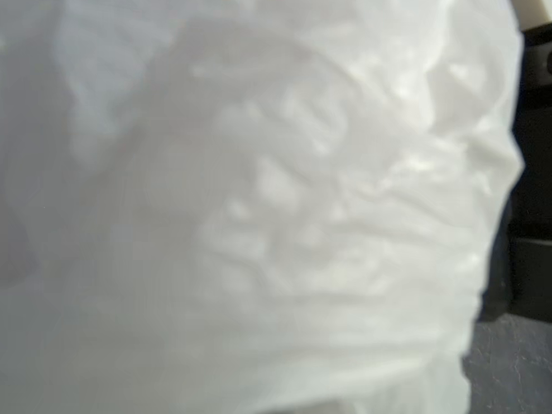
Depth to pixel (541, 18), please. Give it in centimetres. 8.4 cm
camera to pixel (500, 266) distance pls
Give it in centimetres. 7.9 cm
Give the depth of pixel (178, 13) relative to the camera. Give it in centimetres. 5.1 cm
